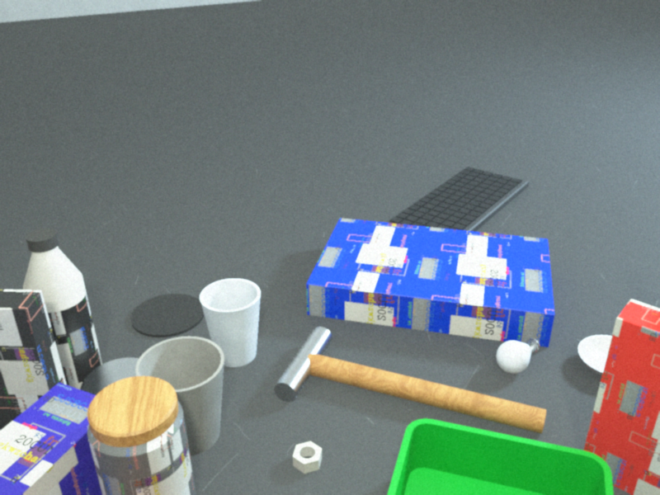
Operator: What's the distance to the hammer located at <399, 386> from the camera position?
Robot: 72.1 centimeters.
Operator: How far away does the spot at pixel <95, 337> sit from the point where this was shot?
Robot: 74.7 centimeters.
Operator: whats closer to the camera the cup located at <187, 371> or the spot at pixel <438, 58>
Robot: The cup located at <187, 371>.
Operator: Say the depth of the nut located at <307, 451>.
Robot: 66.0 centimeters.
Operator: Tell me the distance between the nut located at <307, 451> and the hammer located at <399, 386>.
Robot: 12.8 centimeters.
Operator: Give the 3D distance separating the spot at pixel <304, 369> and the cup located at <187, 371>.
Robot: 13.1 centimeters.
